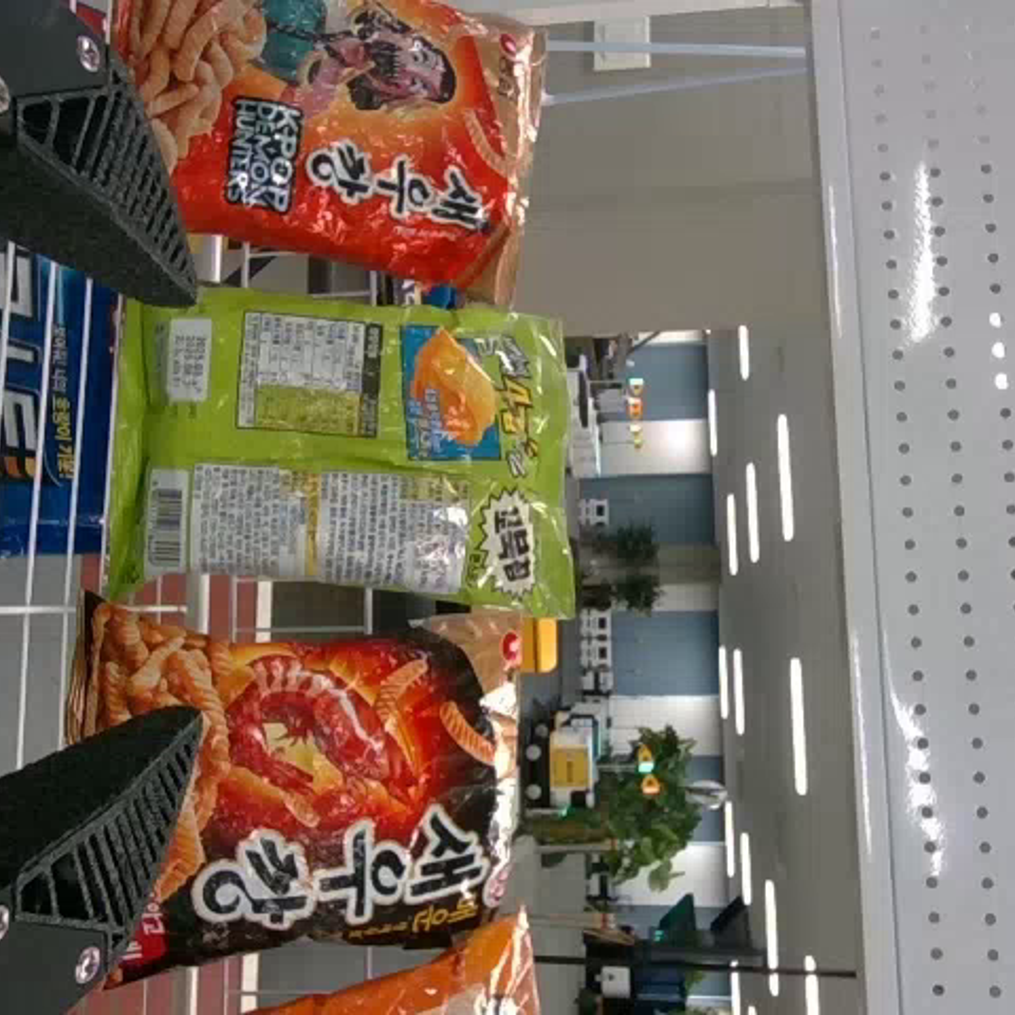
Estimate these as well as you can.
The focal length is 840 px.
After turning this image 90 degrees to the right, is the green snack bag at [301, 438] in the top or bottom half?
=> Top
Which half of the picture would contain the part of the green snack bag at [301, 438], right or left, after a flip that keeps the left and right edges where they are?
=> Left
